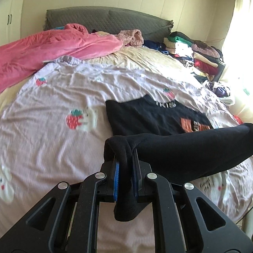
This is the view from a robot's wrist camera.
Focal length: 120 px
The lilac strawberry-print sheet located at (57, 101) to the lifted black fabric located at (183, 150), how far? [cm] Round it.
About 37 centimetres
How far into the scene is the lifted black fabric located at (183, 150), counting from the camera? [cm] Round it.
About 13 centimetres
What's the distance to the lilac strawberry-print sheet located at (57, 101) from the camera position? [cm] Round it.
About 33 centimetres
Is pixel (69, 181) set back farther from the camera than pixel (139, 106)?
No
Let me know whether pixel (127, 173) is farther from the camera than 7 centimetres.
Yes
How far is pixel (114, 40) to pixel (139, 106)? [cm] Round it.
About 88 centimetres
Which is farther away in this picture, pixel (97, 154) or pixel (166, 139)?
Pixel (97, 154)
